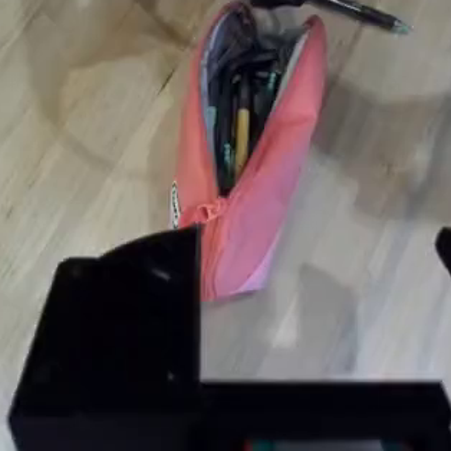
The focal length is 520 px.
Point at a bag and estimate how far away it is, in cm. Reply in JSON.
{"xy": [237, 206], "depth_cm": 34.3}
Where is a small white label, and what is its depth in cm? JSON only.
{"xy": [175, 206], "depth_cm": 40.4}
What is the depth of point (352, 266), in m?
0.435
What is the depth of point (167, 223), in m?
0.434
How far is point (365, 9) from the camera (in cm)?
48.8
